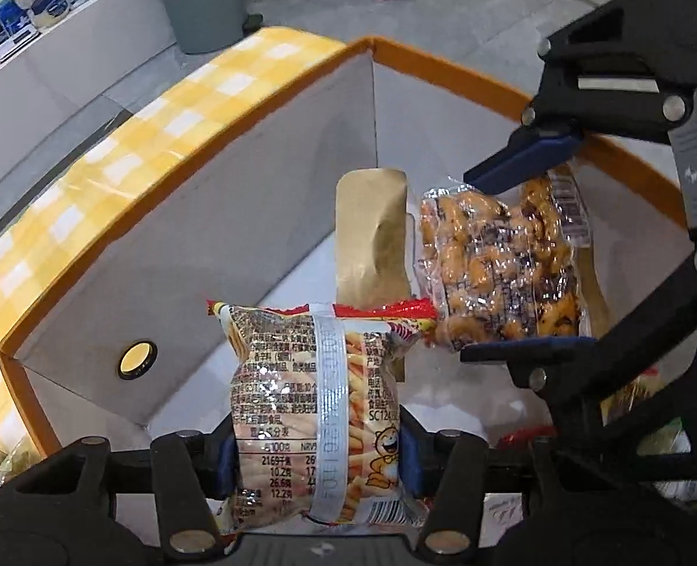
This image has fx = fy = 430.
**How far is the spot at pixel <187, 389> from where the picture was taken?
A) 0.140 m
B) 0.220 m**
B

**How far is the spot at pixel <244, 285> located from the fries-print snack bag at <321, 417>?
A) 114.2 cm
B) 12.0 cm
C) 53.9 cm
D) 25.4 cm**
B

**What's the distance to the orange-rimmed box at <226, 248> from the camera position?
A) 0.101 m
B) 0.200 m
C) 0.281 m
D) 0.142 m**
B

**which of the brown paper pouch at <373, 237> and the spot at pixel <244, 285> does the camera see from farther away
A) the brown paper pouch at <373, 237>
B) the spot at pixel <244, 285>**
B

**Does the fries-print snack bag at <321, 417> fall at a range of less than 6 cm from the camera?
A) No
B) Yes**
A

